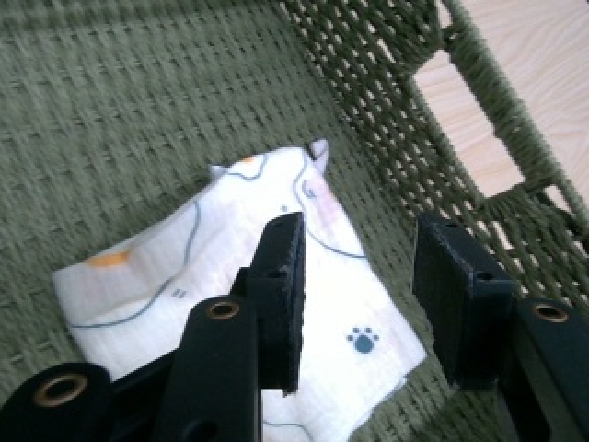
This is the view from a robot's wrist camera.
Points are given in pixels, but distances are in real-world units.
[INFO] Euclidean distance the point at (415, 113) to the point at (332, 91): 7.6 centimetres.
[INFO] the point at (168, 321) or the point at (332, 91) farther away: The point at (332, 91).
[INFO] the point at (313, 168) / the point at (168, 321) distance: 11.3 centimetres.
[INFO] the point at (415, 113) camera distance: 22.8 centimetres.
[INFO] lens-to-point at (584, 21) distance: 50.1 centimetres.
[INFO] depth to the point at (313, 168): 23.5 centimetres.
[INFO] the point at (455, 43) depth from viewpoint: 18.8 centimetres.
